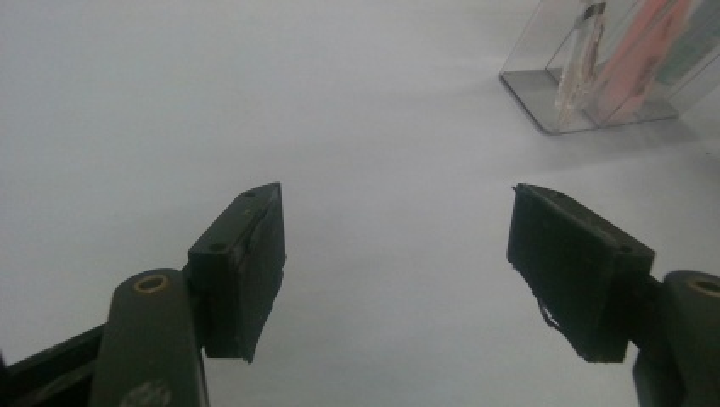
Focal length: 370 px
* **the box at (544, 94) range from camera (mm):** 239
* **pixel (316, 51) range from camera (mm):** 225
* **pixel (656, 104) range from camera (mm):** 230
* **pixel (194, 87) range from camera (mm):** 189
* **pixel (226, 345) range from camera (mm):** 69
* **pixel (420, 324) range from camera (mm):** 140
